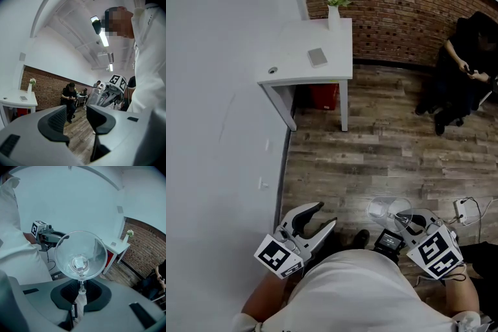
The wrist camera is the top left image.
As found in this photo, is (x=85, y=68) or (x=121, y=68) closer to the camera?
(x=85, y=68)

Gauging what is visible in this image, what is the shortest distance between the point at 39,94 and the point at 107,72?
185.76 inches

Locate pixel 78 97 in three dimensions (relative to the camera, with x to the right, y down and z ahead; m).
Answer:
(-0.208, 0.711, 2.344)

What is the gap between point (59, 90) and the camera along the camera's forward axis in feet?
5.823

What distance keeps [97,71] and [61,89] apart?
12.487ft

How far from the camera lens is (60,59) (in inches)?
59.53

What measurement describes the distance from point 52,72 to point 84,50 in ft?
6.054

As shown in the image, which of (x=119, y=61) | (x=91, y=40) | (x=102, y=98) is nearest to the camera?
(x=102, y=98)

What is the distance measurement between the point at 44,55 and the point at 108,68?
3401 millimetres

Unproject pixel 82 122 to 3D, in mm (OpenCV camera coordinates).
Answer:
(23, 1273, 1341)

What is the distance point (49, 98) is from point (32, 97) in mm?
900

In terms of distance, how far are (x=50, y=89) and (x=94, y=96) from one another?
174.1 centimetres

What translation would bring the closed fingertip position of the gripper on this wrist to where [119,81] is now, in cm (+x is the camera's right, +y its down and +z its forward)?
(18.2, -5.9, 10.5)

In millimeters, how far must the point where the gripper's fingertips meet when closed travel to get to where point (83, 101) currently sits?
3225

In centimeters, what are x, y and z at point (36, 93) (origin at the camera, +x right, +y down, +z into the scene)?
(-139.4, 32.8, 107.4)

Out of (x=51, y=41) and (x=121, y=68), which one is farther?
(x=121, y=68)

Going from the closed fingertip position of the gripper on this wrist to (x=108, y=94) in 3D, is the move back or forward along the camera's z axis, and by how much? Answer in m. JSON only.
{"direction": "forward", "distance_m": 0.141}

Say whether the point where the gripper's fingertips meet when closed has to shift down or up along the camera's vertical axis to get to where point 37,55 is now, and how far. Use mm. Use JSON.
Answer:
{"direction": "up", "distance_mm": 806}

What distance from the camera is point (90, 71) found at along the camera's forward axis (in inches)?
137.32

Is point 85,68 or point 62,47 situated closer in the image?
point 62,47

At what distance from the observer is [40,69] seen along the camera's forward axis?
1.040 metres

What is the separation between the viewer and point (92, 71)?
12.348ft

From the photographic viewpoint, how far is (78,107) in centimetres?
248.3

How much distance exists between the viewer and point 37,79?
108.8 cm

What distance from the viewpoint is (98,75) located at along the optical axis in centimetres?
454.4

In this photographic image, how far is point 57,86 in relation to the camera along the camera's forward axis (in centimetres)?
169.9

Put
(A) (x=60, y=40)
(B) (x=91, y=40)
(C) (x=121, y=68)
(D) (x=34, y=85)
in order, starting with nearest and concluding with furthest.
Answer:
(D) (x=34, y=85)
(A) (x=60, y=40)
(B) (x=91, y=40)
(C) (x=121, y=68)
